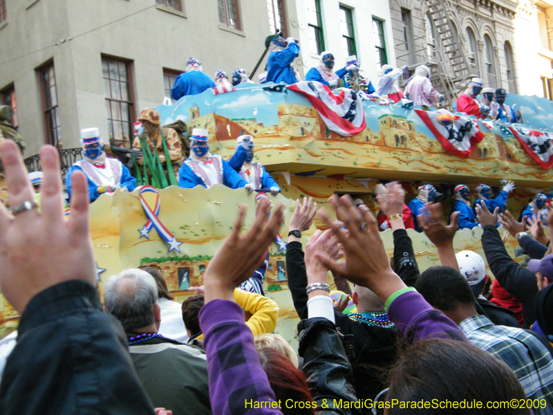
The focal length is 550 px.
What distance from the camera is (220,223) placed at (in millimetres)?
7289

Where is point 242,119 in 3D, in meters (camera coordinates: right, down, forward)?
(-0.68, -1.78, 11.16)

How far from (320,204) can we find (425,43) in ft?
41.6

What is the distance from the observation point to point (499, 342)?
2320 millimetres

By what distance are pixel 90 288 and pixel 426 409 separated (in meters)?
0.86

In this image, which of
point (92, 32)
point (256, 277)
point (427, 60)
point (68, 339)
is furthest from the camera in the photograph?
point (427, 60)

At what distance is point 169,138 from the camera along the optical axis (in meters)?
9.64

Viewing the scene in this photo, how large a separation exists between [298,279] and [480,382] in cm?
167

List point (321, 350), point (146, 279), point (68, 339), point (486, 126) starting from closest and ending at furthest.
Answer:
point (68, 339), point (321, 350), point (146, 279), point (486, 126)

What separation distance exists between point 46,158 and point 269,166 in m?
10.5

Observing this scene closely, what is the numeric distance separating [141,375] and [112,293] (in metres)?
0.39

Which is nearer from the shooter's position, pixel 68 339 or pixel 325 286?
pixel 68 339

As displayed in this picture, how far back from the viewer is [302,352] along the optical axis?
7.38ft

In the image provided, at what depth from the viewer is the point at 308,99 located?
11.7 m

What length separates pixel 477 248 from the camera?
40.8 feet

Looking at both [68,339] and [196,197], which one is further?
[196,197]

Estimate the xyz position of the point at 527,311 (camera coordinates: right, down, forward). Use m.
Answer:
(1.72, 0.71, 3.77)

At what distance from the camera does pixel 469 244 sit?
1226 centimetres

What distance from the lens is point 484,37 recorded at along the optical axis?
87.6ft

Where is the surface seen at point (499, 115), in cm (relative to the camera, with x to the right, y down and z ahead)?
(764, -316, 1894)

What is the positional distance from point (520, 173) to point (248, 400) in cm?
1782

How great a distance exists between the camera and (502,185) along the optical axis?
17.9 m

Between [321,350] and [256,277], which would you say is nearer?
[321,350]
